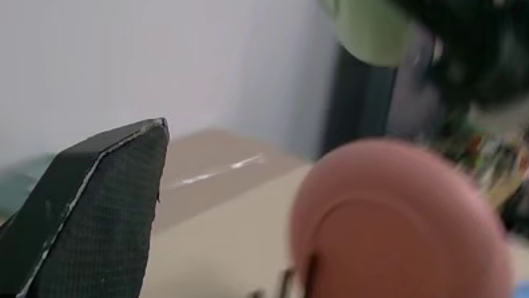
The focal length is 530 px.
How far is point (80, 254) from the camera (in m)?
0.066
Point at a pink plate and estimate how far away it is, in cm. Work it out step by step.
Location: (401, 229)
Edges: (292, 216), (509, 295)
Apparent size = √((509 - 292)² + (295 - 216)²) = 231 px
Physical size ≈ 17.7 cm
Depth = focal length · physical size / apparent size = 530 · 17.7 / 231 = 40.6 cm
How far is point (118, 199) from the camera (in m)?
0.077
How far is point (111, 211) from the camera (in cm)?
7.5
